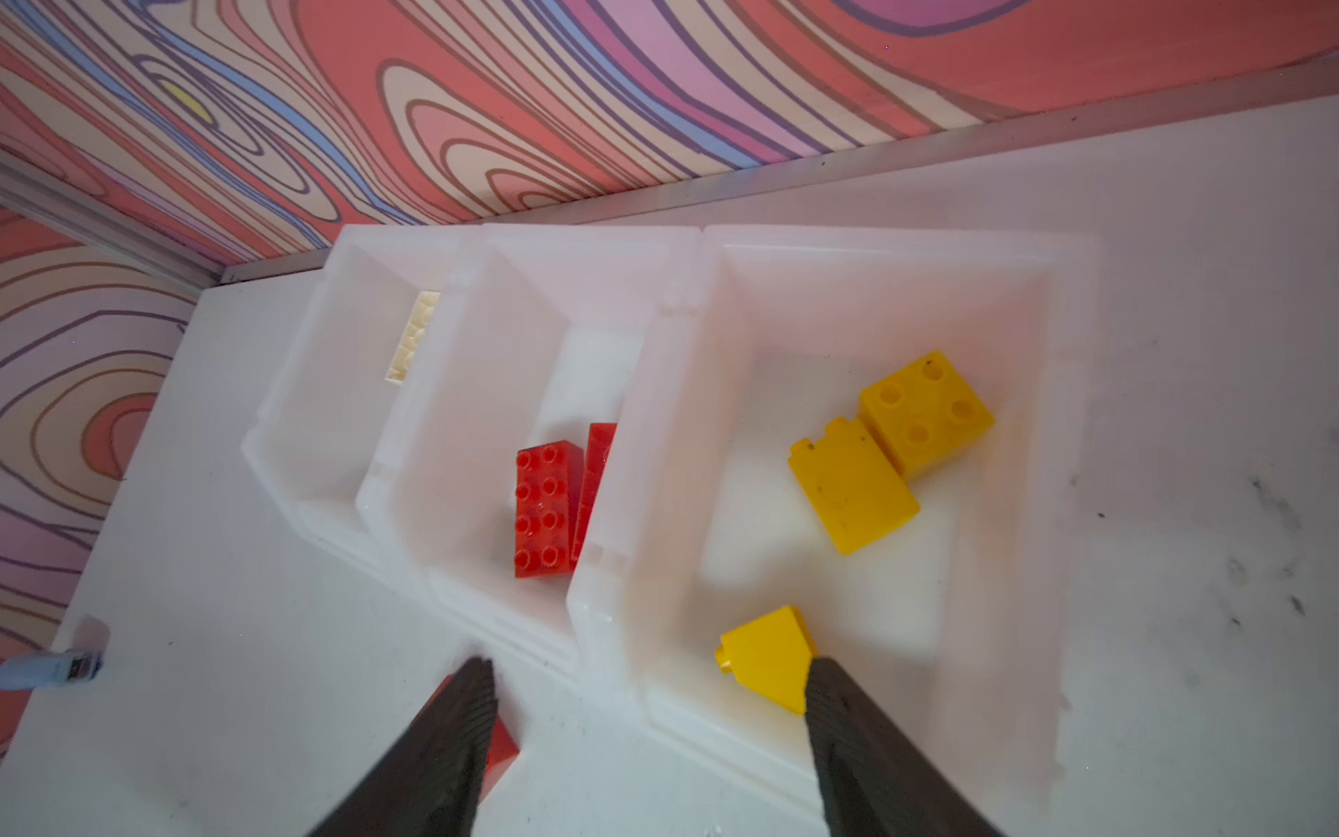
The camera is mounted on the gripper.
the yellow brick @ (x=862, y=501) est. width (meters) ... 0.032
